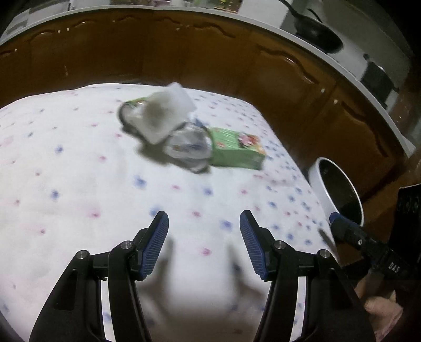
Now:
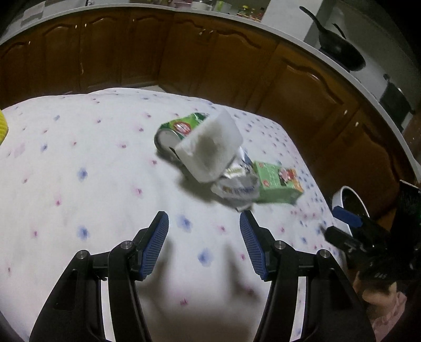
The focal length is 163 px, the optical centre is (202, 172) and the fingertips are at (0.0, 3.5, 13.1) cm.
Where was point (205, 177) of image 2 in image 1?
[155, 137]
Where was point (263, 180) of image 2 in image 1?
[218, 142]
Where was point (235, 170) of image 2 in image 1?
[183, 130]
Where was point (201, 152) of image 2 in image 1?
[149, 115]
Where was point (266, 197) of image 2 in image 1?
[224, 160]
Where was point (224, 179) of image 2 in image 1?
[172, 138]
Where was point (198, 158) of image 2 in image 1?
[147, 120]
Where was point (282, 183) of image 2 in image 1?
[241, 146]
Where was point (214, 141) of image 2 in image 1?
[162, 106]
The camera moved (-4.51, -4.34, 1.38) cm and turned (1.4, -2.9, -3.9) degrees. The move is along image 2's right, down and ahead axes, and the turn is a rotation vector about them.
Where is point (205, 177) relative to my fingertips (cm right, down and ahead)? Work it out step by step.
Match in image 1: (155, 137)
Lens distortion: small
With the camera's turn undone = (155, 137) rotated by (-1.4, 2.9, 3.9) degrees = (166, 139)
Disparity in x = 166 - 205 = -39 px
Pixels from centre = 166 - 202 = -36 px
Depth = (focal length * move right - pixels from centre * move ahead) / disparity = (163 * (-4.51) - (-36) * 1.38) / (-39) = (-735.13 - (-49.68)) / (-39) = -685.45 / (-39) = 17.6 cm
Right of the camera = (x - centre x) * depth / focal length = (205 - 202) * 17.6 / 163 = 0.3 cm
Down from the camera = (y - centre y) * depth / focal length = (177 - 172) * 17.6 / 163 = 0.5 cm
Offset = (right, down, depth) - fingertips = (0.3, 0.5, 17.6) - (0.0, 3.5, 13.1) = (0.3, -3.0, 4.5) cm
If I closed now, would that point be between the fingertips? no
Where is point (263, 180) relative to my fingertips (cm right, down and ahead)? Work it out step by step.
Match in image 1: (218, 142)
Lens distortion: too large to triangulate
Depth ~ 20.3 cm
Right of the camera ~ 8.0 cm
Down from the camera ~ 1.0 cm
Offset = (right, down, depth) - fingertips = (8.0, 1.0, 20.3) - (0.0, 3.5, 13.1) = (8.0, -2.5, 7.2) cm
If I closed now, would that point be between the fingertips? no
